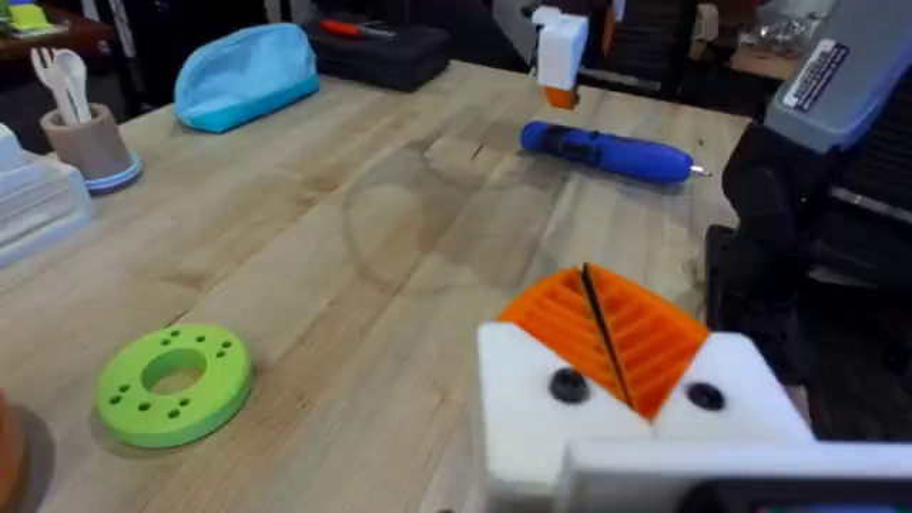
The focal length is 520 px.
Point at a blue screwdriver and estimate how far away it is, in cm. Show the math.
Position in the image: (647, 161)
Edges: (520, 137), (709, 172)
Size in the image = √((709 − 520)² + (172 − 137)²) = 192 px
True size ≈ 23.4 cm
Distance = focal length × true size / size in the image = 520 × 23.4 / 192 = 63.4 cm
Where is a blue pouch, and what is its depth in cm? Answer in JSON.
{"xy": [248, 73], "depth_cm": 66.7}
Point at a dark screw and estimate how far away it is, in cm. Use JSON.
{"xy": [567, 386], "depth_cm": 11.0}
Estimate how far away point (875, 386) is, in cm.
133.2
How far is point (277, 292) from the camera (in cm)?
42.1
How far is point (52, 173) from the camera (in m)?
0.450
